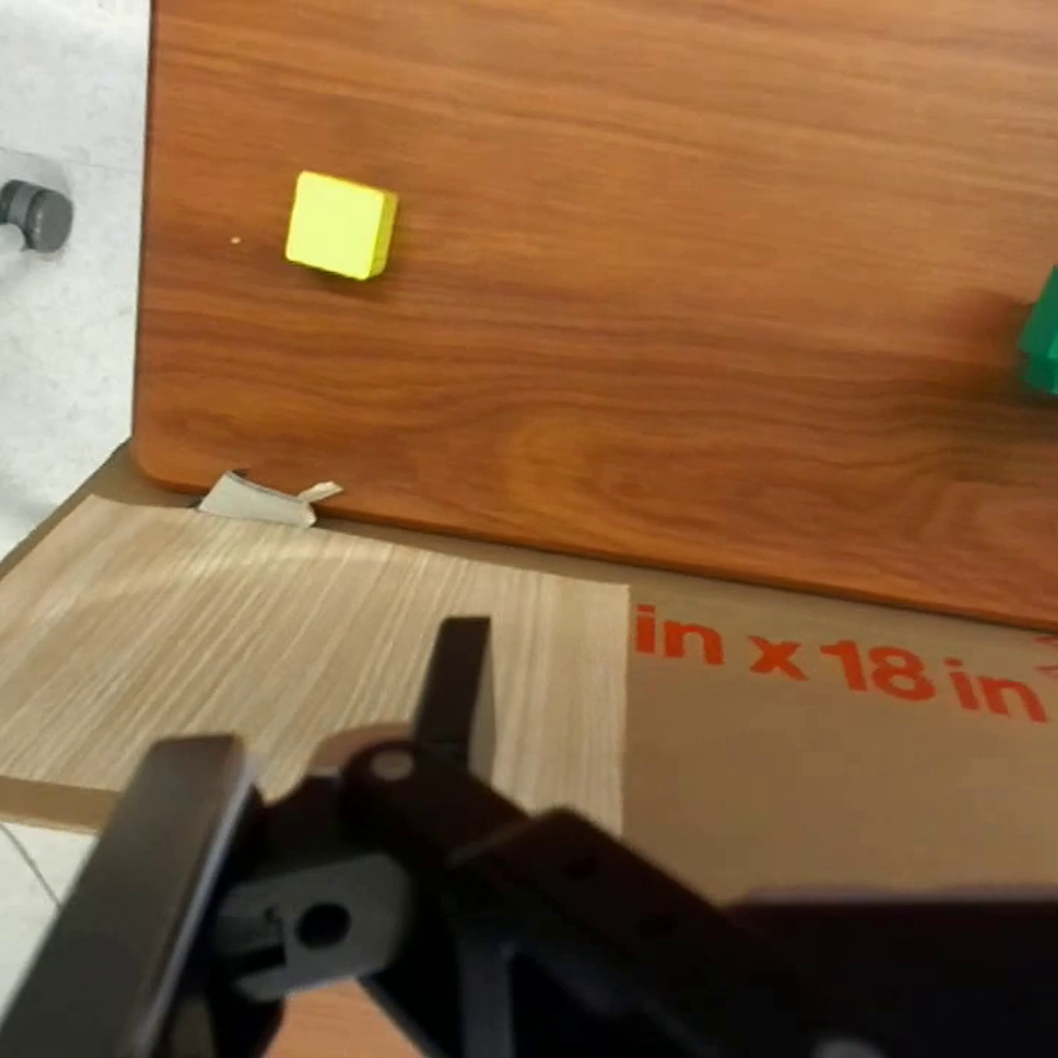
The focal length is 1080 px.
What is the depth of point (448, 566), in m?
0.426
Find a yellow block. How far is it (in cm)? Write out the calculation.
Location: (344, 210)
Opposite edges: (291, 214), (390, 239)
Apparent span = √((390 - 291)² + (239 - 214)²) = 102 px
Actual span ≈ 3.5 cm
Depth = focal length · actual span / apparent span = 1080 · 3.5 / 102 = 37.1 cm
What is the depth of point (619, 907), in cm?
8.6
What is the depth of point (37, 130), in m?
1.097
